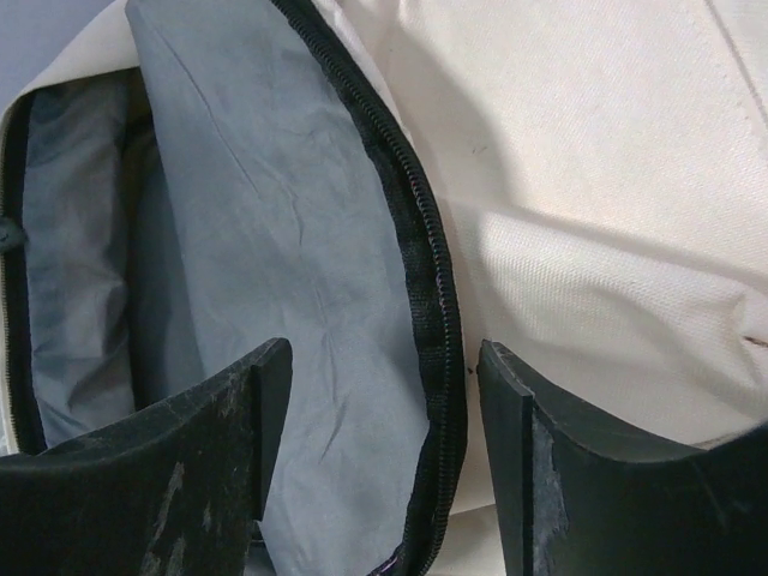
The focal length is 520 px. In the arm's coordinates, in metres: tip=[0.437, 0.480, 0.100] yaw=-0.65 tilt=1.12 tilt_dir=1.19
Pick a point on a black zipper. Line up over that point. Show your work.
Black zipper: pixel (433, 276)
Where the gripper would land: (410, 353)
Error right in the picture ≈ 0.016 m
Error up in the picture ≈ 0.020 m
Picture right, in the arm's axes = (cos(yaw), sin(yaw)) = (cos(-0.65), sin(-0.65)) = (0.796, -0.605)
Picture up, in the arm's axes = (-sin(yaw), cos(yaw)) = (0.605, 0.796)
Move = error right × picture right + error up × picture up = 0.016 × (0.796, -0.605) + 0.020 × (0.605, 0.796) = (0.025, 0.006) m
Target = tip + move = (0.437, 0.480) + (0.025, 0.006) = (0.462, 0.486) m
Length of the move = √(0.025² + 0.006²) = 0.026 m
Lined up already (within 0.02 m)? 0.026 ≥ 0.02, so no
